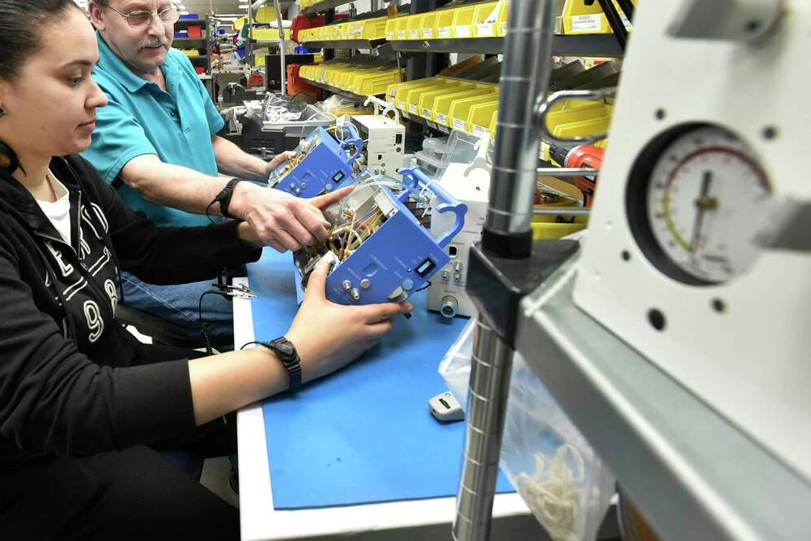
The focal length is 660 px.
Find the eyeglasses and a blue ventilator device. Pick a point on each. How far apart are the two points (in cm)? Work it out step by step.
Eyeglasses: pixel (149, 16), depth ≈ 134.3 cm
Blue ventilator device: pixel (380, 241), depth ≈ 82.9 cm
Offset across the image ≈ 62.0 cm
Depth offset = 134.3 - 82.9 = 51.4 cm
Total distance = sqrt(offset across the image^2 + depth offset^2) = sqrt(62.0^2 + 51.4^2) = 80.5 cm
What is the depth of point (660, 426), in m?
0.35
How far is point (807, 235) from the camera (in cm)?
29.3
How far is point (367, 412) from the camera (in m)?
0.76
